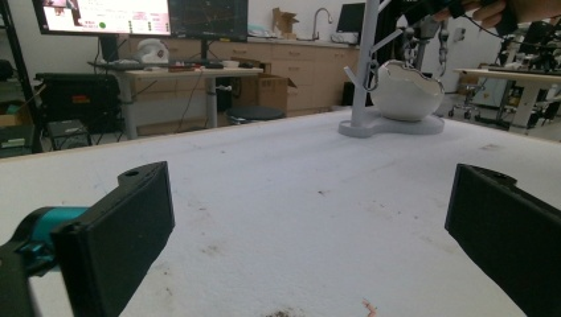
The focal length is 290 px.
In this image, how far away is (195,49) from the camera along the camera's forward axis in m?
2.200

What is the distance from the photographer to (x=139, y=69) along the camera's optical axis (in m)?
1.379

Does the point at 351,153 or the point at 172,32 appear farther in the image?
the point at 172,32

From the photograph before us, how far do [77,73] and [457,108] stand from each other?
4613mm

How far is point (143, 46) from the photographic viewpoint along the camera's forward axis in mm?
1516

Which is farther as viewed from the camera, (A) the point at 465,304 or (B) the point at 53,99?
(B) the point at 53,99

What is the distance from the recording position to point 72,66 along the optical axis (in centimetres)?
233.1

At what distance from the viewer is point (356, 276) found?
17.4 centimetres

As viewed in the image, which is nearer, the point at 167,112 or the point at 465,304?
the point at 465,304

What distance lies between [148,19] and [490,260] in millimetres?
1688

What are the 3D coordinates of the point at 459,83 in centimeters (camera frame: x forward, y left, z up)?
(413.0, -262.5, 107.5)

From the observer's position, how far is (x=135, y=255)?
0.068 meters

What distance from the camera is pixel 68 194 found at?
0.242 metres

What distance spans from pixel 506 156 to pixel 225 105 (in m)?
2.222

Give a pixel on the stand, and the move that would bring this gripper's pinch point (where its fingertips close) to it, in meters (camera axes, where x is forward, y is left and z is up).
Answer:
(360, 66), offset (0.344, -0.120, 0.152)

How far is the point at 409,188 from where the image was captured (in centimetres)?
30.4

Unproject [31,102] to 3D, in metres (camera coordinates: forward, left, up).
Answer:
(2.034, 1.776, 0.397)

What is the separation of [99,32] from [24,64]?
1.294m
